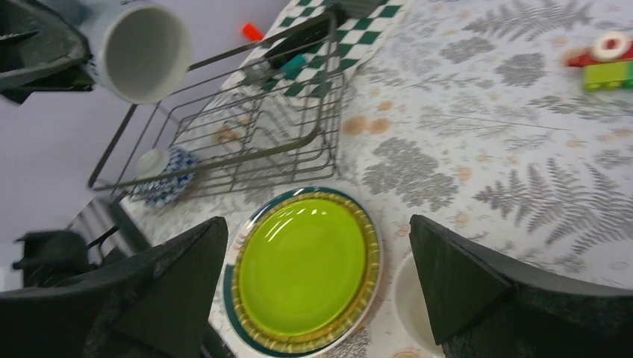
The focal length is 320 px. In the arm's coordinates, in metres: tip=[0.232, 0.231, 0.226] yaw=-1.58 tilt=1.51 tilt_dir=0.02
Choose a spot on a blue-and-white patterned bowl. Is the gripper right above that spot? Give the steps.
Blue-and-white patterned bowl: at (161, 192)
Going straight down, the gripper lands at: (414, 321)
Offset right in the picture ≈ -0.357 m
Offset up in the picture ≈ 0.220 m
Picture right, in the arm's axes = (cos(yaw), sin(yaw)) = (cos(-1.58), sin(-1.58)) = (-0.009, -1.000)
Picture up, in the arm's axes = (-sin(yaw), cos(yaw)) = (1.000, -0.009)
Move = offset right × picture right + offset up × picture up = -0.357 × (-0.009, -1.000) + 0.220 × (1.000, -0.009) = (0.223, 0.355) m
New position = tip + move = (0.232, 0.231) + (0.223, 0.355) = (0.455, 0.586) m
Length of the move = √(0.223² + 0.355²) = 0.419 m
Lined up (within 0.02 m)? 0.419 ≥ 0.02, so no
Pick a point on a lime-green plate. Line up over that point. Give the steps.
Lime-green plate: at (301, 270)
Going straight down, the gripper lands at: (414, 321)
Offset right in the picture ≈ -0.109 m
Offset up in the picture ≈ 0.058 m
Picture right, in the arm's axes = (cos(yaw), sin(yaw)) = (cos(-1.58), sin(-1.58)) = (-0.009, -1.000)
Picture up, in the arm's axes = (-sin(yaw), cos(yaw)) = (1.000, -0.009)
Move = offset right × picture right + offset up × picture up = -0.109 × (-0.009, -1.000) + 0.058 × (1.000, -0.009) = (0.059, 0.108) m
New position = tip + move = (0.232, 0.231) + (0.059, 0.108) = (0.291, 0.339) m
Length of the move = √(0.059² + 0.108²) = 0.123 m
Lined up before moving (within 0.02 m)? 0.123 ≥ 0.02, so no
